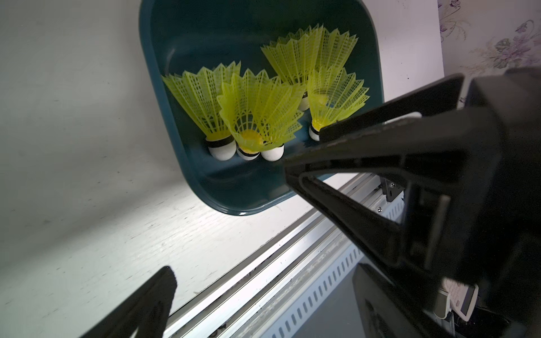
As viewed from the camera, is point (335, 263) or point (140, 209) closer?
point (140, 209)

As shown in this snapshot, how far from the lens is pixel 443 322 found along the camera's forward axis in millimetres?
513

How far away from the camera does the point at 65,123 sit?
0.450 feet

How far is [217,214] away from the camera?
0.198m

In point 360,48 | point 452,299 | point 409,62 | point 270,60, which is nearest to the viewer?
point 270,60

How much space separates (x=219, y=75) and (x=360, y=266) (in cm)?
14.4

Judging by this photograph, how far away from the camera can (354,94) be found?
20.6 cm

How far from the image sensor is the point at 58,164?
13.6cm

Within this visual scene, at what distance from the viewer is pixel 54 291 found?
139 millimetres

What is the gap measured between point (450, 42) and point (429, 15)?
0.465 feet

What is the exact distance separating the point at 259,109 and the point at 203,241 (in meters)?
0.134

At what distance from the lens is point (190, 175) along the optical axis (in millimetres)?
121

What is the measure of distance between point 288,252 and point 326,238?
71 millimetres

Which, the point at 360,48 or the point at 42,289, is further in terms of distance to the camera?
the point at 360,48

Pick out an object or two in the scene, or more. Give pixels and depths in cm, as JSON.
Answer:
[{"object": "aluminium rail", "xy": [263, 263], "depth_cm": 23.1}]

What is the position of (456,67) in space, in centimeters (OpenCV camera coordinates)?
(51.5, -25.2, 51.4)

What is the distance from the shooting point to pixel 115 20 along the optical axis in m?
0.148

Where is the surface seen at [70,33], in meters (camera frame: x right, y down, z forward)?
(-0.142, -0.090, 0.136)
